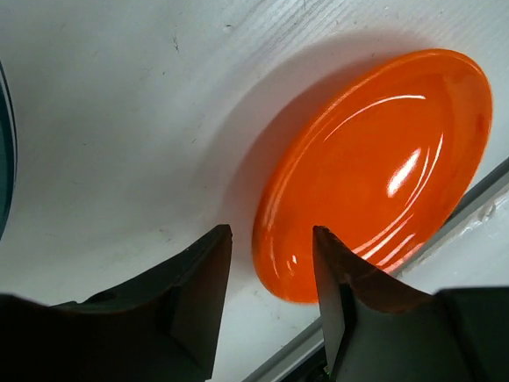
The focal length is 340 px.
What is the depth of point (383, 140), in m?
0.169
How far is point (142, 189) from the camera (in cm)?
13.9
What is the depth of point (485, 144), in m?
0.190
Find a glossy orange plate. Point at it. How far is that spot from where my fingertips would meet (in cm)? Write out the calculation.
Where the fingertips would meet: at (269, 232), depth ≈ 14.9 cm
Glossy orange plate: at (379, 169), depth ≈ 18.0 cm
Ahead = object depth − fingertip depth = 18.0 − 14.9 = 3.1 cm
Right of the fingertips ≈ 5.6 cm
Down from the fingertips ≈ -3.0 cm
Straight-line distance = √(ahead² + right² + down²) = √(3.1² + 5.6² + (-3.0)²) = 7.1 cm
